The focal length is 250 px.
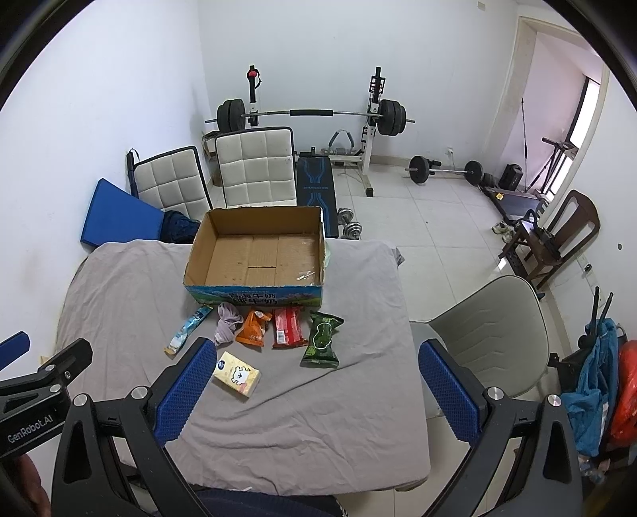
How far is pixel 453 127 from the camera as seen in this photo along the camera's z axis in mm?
1919

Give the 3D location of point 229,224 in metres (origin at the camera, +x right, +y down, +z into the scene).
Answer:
(-0.258, -0.136, 0.683)

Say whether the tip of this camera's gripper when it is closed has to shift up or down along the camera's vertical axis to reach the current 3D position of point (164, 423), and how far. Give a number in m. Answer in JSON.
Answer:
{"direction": "down", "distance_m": 0.019}

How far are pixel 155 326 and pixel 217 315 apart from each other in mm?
187

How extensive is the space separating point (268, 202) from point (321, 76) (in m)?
1.323

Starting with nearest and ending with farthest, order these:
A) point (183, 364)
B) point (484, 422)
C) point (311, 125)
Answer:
point (484, 422), point (183, 364), point (311, 125)

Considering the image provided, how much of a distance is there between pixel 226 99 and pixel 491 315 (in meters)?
2.389

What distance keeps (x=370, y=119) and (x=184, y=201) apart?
1.539 m

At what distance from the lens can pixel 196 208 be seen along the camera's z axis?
45.50 inches

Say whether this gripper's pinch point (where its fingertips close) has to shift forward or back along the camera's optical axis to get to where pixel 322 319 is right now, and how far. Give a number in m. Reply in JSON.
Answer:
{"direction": "forward", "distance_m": 0.408}

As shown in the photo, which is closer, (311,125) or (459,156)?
(311,125)

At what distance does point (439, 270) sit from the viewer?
1.558m

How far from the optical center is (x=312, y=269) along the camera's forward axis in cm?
65.5

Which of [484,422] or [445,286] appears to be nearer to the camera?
[484,422]

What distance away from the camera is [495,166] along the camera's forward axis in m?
2.204

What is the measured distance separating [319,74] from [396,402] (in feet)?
7.305

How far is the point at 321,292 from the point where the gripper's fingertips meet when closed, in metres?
0.410

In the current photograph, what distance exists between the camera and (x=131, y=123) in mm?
800

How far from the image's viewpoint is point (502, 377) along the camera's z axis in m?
0.505

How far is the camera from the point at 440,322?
2.707ft

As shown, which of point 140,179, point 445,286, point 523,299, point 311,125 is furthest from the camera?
point 311,125

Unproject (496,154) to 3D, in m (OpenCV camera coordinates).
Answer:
(2.110, -1.377, 2.064)

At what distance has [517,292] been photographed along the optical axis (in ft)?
1.775

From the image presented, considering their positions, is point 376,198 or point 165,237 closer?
point 165,237

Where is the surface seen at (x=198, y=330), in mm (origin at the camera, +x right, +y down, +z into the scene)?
(-295, 148, 546)

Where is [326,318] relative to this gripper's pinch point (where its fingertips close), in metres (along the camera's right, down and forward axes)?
(0.019, 0.069, 0.406)

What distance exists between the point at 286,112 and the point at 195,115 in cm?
75.0
